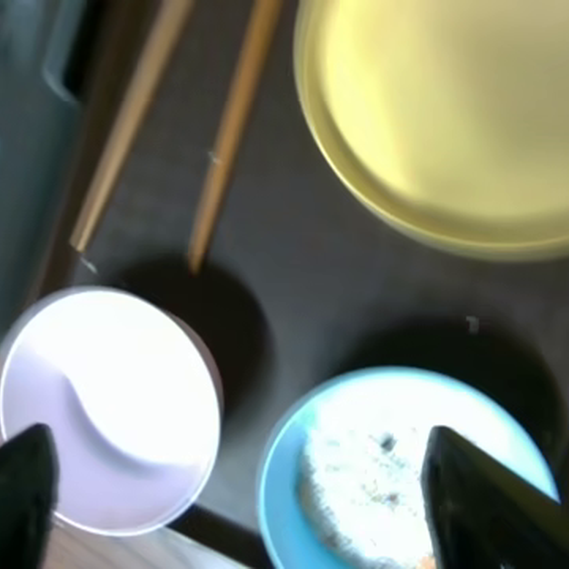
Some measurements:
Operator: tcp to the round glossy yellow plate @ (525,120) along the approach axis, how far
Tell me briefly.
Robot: 0.176 m more.
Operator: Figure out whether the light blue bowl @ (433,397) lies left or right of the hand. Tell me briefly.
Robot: Right, judging by the image.
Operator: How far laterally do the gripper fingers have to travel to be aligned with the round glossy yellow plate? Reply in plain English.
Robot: 0.135 m to the right to line up with the round glossy yellow plate.
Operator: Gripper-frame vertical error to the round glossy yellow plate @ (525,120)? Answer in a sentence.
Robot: The gripper's vertical error to the round glossy yellow plate @ (525,120), expressed in its own frame, is 0.041 m up.
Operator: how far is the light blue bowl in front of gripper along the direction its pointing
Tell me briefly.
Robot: Approximately 0.116 m.
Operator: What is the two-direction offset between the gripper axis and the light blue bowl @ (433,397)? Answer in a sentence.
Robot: Aligning the claw with the light blue bowl @ (433,397) in the gripper's own frame takes 0.089 m to the right and 0.071 m down.
